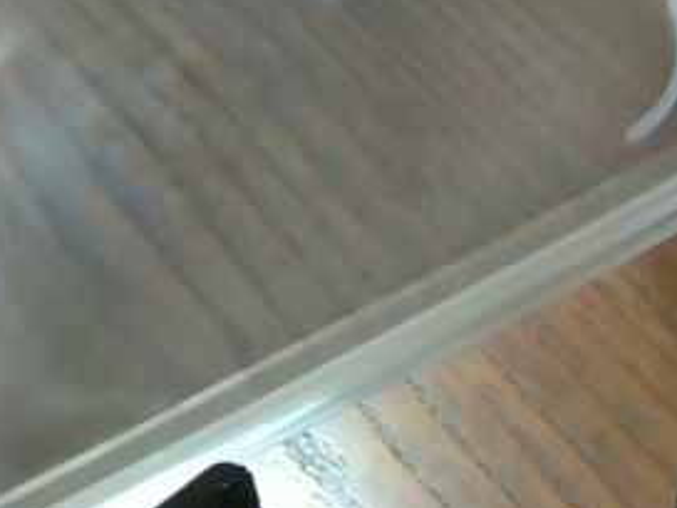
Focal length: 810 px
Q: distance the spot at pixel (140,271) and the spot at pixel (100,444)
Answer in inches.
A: 2 in
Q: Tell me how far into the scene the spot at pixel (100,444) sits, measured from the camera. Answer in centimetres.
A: 24 cm
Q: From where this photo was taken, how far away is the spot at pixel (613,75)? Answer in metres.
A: 0.20 m
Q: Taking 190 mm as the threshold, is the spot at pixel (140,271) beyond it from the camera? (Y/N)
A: Y
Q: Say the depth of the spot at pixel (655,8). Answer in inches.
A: 8 in
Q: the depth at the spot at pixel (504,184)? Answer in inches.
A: 8 in
